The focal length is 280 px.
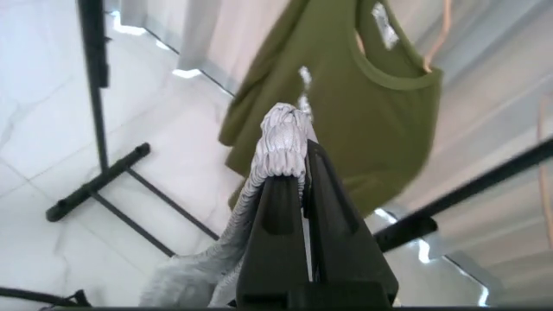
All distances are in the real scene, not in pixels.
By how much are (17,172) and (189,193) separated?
557 mm

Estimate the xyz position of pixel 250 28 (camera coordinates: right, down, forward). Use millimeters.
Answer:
(-107, -566, 1233)

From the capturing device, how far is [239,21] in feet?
4.064

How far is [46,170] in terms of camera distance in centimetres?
94.9

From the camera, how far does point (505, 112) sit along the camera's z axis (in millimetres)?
925

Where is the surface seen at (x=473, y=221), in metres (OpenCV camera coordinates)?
(0.871, 0.286, 1.205)

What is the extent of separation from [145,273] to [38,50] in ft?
3.514

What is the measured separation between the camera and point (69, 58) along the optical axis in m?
1.235

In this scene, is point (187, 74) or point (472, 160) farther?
point (187, 74)

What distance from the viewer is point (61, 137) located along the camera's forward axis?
1.029m

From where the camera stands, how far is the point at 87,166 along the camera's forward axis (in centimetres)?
101.0

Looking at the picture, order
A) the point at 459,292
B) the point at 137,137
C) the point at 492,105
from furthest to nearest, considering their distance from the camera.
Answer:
1. the point at 459,292
2. the point at 137,137
3. the point at 492,105

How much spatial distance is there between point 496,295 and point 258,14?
5.777 feet

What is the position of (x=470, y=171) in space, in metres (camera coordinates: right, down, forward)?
(0.779, 0.062, 1.099)

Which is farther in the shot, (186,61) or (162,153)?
(186,61)

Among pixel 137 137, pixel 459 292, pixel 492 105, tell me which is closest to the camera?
pixel 492 105

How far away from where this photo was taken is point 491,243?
1.261m

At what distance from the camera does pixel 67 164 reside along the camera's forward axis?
987 millimetres

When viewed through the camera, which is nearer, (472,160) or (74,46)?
(472,160)

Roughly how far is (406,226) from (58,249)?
0.976 metres

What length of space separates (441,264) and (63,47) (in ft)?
6.972

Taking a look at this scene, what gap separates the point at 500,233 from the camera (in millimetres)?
1125

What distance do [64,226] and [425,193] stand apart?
1.418m
